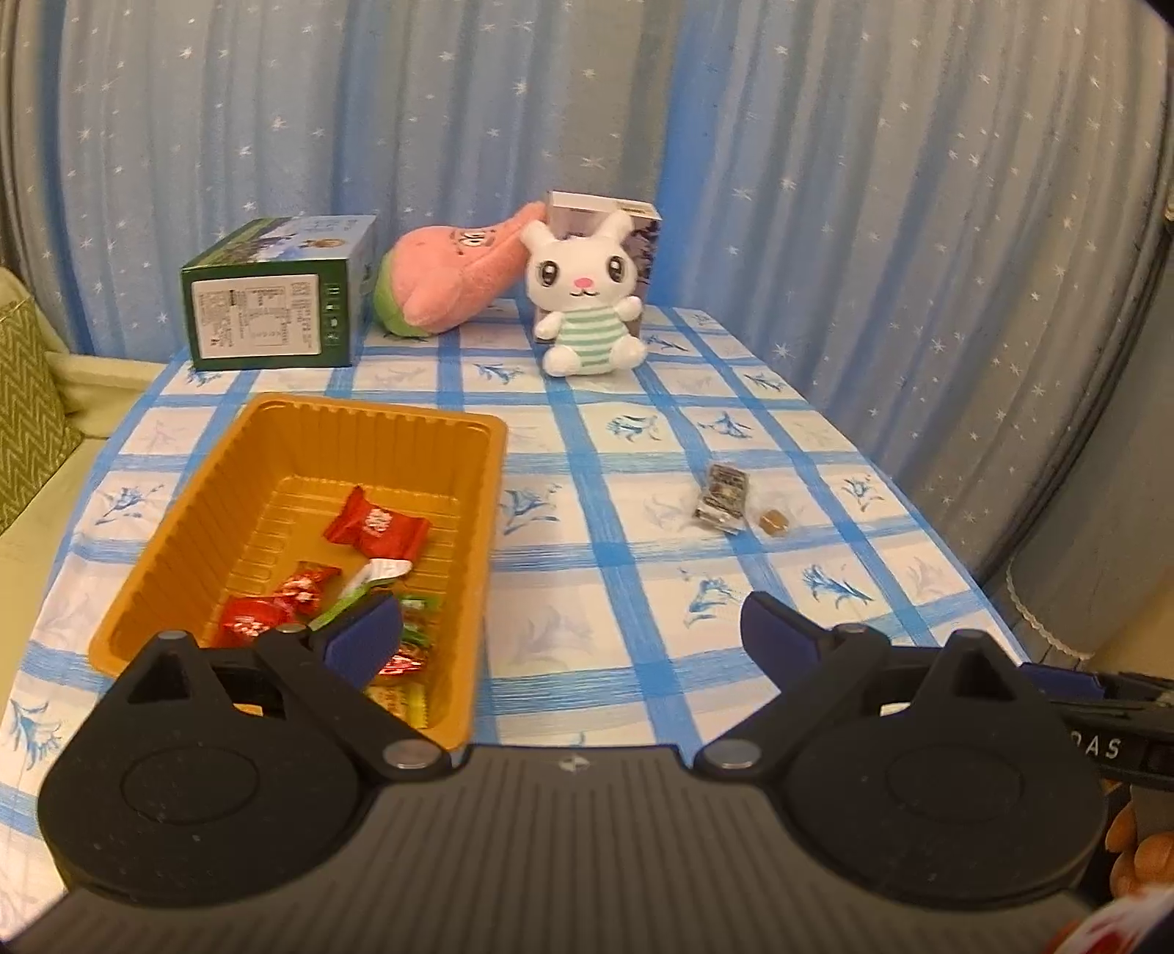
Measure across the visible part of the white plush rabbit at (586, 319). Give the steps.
Actual size ≈ 15.7 cm
Edge pixels: (577, 237), (593, 373)
Size in pixels = √((593 - 577)² + (373 - 237)²) = 137 px
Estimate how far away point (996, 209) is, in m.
0.73
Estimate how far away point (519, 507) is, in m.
0.44
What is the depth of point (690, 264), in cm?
88.2
